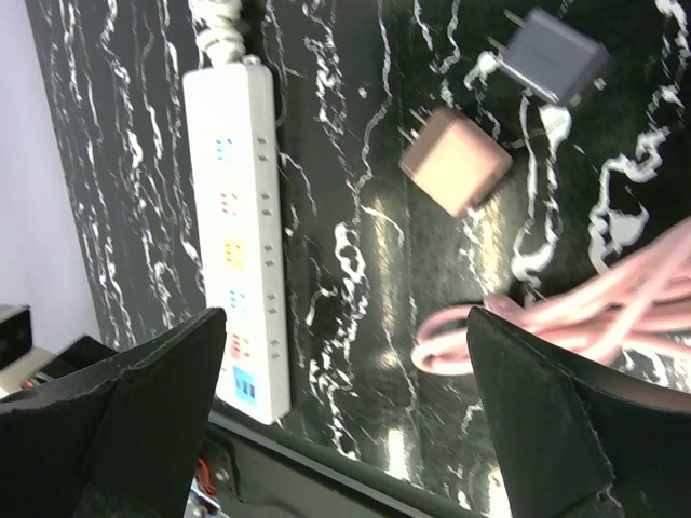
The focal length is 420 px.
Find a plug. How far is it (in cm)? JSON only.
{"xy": [455, 161], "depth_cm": 21.9}
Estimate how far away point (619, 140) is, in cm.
19.4
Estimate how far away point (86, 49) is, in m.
0.497
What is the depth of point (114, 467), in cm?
7.9
